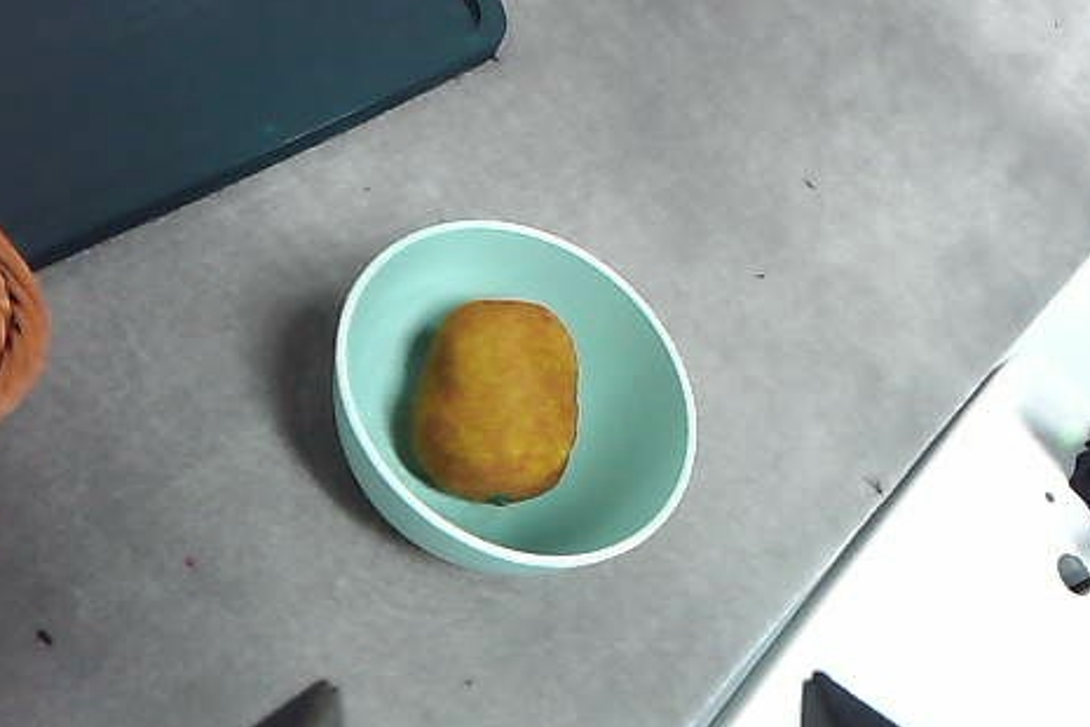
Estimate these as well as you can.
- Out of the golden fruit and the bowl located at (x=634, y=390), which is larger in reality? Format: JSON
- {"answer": "bowl"}
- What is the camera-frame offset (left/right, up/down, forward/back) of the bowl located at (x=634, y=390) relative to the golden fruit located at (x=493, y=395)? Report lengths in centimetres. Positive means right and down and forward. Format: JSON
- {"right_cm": 4.7, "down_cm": -0.4, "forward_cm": 4.0}
